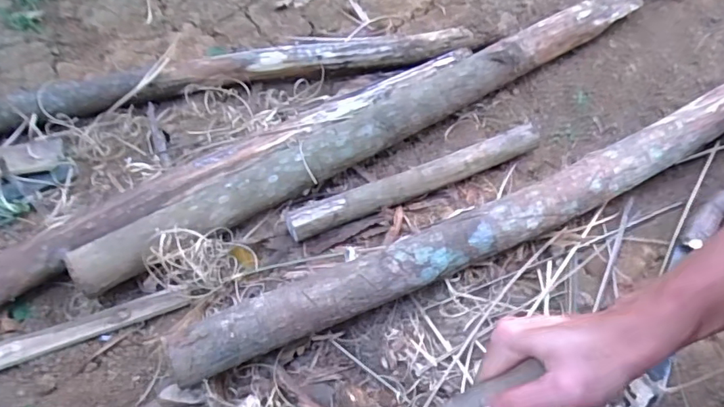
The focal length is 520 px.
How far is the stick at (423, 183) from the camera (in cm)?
72.2
